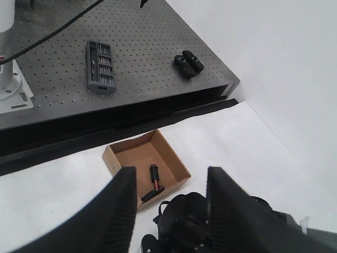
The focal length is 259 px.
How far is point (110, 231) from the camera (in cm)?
7.4
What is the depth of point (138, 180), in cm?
58.7
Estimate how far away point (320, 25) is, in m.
0.747
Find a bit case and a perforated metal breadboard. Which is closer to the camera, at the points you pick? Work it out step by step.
Bit case: at (99, 65), depth ~ 67.4 cm
Perforated metal breadboard: at (137, 58), depth ~ 79.7 cm
Comparison: 67.4 < 79.7
Closer to the camera: bit case
